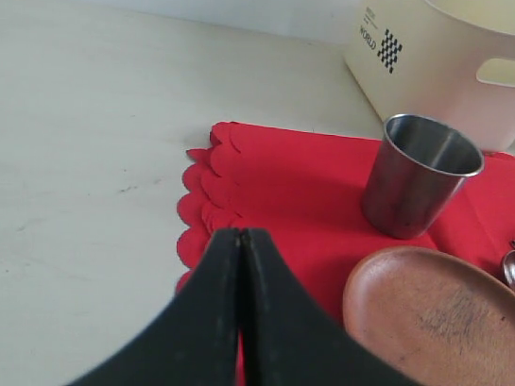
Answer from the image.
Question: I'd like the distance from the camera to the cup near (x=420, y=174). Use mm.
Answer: 329

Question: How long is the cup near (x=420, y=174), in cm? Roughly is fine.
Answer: 10

